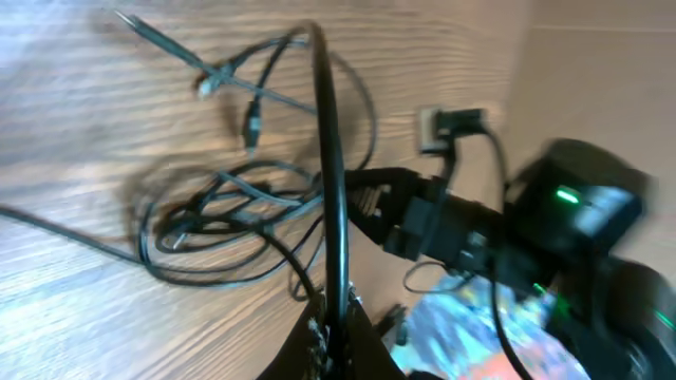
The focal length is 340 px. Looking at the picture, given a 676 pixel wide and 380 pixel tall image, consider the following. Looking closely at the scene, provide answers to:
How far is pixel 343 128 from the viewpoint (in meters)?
0.36

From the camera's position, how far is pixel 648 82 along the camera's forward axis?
0.65 m

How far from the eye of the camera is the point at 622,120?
2.244ft

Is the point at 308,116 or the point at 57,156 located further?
the point at 308,116

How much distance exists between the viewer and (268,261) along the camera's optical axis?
0.34 meters

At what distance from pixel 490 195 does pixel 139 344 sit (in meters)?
0.89

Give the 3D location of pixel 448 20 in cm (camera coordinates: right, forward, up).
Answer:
(15.0, 46.9, 23.4)

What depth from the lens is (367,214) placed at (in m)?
0.29

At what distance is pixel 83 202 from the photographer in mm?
200

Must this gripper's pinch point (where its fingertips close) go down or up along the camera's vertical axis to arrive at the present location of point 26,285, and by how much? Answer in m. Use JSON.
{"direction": "down", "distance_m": 0.020}

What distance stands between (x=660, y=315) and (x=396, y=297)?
43.4 centimetres

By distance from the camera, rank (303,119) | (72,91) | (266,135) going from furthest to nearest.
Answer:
1. (303,119)
2. (266,135)
3. (72,91)

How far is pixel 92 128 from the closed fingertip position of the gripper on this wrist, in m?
0.18

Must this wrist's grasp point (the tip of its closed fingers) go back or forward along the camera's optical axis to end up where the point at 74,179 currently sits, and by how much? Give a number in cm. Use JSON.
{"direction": "forward", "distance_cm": 9.8}

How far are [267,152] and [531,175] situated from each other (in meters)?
0.20

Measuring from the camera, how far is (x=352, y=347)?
6.4 cm

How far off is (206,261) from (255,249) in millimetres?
50

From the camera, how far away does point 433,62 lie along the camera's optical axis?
1.555 ft

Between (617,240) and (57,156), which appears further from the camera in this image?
(617,240)

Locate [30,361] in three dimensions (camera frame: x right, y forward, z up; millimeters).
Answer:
(-185, 204, -102)

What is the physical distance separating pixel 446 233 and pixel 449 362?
40.52 inches

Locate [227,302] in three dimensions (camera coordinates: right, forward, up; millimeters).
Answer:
(-102, 313, -102)

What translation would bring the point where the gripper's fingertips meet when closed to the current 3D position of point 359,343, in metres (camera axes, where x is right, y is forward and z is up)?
(0.005, -0.030, 0.005)

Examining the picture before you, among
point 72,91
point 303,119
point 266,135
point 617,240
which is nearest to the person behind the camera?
point 72,91

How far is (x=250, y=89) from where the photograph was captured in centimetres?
26.3

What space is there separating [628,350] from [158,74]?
34.4 centimetres
